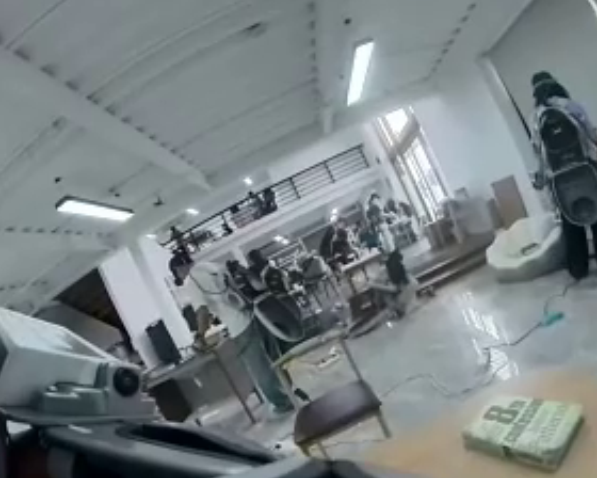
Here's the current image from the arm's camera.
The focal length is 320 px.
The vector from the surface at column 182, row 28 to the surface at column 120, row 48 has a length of 0.4 m.
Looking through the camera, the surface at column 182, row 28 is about 2.2 m away.
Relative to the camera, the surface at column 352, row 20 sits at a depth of 2.9 m.
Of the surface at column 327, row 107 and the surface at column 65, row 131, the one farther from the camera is the surface at column 327, row 107.
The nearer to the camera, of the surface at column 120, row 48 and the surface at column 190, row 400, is the surface at column 120, row 48.
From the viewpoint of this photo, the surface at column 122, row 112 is 2.7 m away.
